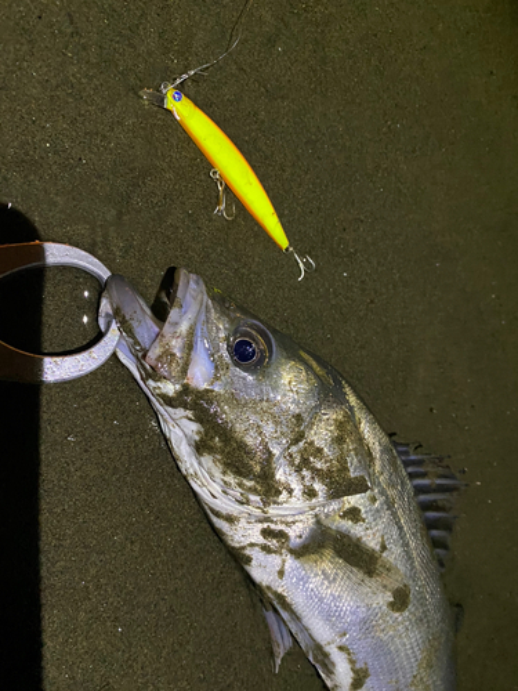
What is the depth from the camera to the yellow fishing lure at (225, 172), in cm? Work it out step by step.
Edge pixels: (166, 84), (298, 280)
Real span parallel to the image plane ≈ 13.4 cm
Apparent span = sqrt((298 - 166)^2 + (280 - 84)^2) = 236 px
Focal length ≈ 510 px
Depth = focal length * real span / apparent span = 510 * 13.4 / 236 = 29.0 cm
